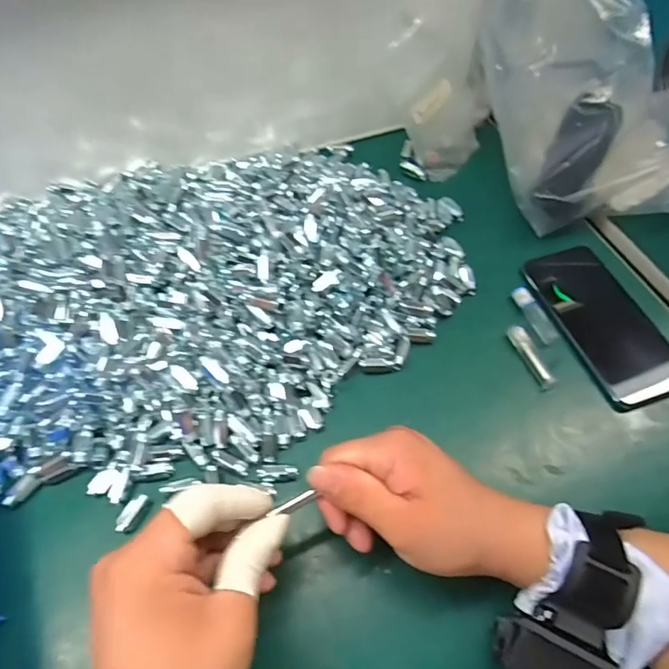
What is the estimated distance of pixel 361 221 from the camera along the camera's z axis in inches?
17.36

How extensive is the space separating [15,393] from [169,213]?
0.609 feet

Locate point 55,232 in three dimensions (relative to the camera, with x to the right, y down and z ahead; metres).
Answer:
(-0.243, -0.089, 0.423)

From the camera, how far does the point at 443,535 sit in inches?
10.59

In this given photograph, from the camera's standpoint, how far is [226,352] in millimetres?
377

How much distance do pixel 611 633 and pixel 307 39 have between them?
0.567 metres

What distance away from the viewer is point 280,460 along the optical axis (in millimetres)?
365

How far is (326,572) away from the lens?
327 millimetres

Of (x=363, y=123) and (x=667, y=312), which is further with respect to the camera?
(x=363, y=123)

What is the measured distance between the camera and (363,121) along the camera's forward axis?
54.4 cm

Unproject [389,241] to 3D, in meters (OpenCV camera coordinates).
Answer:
(0.049, -0.083, 0.433)

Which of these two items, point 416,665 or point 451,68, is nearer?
point 416,665

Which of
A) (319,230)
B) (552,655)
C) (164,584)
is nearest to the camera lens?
(164,584)

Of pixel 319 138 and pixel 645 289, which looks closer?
pixel 645 289

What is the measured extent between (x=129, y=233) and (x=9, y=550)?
0.251 meters

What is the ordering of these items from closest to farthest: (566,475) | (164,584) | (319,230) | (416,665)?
(164,584)
(416,665)
(566,475)
(319,230)

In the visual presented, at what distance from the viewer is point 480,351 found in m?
0.412

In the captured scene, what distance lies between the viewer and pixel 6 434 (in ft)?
1.185

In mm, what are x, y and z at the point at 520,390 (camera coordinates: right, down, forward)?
(151, 46, 394)

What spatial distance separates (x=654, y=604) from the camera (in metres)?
0.246

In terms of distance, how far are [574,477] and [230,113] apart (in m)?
0.474

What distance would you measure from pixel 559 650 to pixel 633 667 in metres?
0.036
